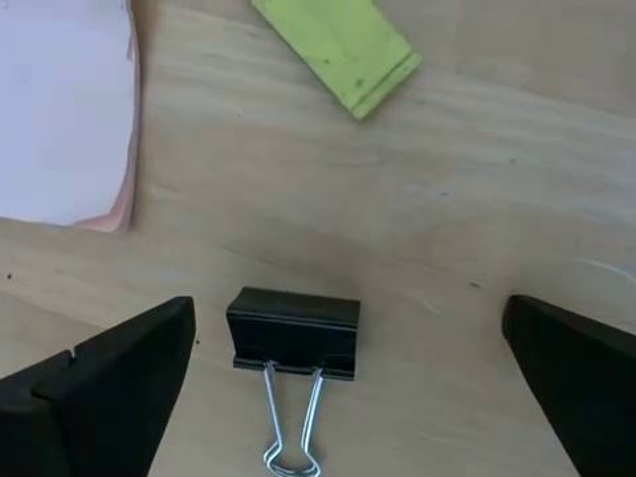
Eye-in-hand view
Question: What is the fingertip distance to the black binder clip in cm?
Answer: From the end effector fingertips to the black binder clip it is 1.9 cm.

